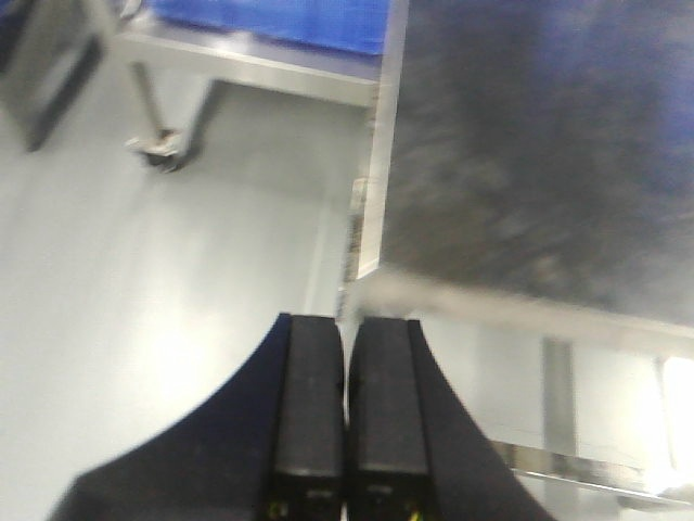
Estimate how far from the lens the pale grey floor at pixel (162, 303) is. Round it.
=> 1.05 metres
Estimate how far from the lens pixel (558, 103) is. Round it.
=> 0.37 metres
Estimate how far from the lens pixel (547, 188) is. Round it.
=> 0.32 metres
